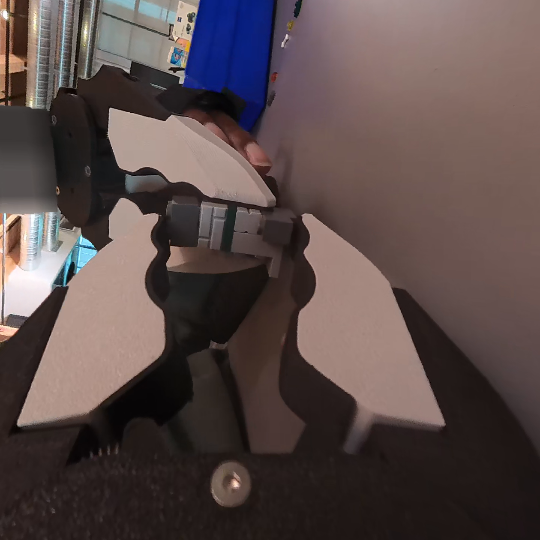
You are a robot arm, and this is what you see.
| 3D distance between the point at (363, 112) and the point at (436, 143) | 7.1 cm |
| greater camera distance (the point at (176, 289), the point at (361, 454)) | the point at (176, 289) |
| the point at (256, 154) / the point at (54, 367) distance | 12.5 cm |
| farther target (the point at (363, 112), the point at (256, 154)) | the point at (363, 112) |
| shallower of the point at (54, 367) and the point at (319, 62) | the point at (54, 367) |
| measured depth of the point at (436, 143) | 14.7 cm |
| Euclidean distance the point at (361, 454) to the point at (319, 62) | 29.4 cm |
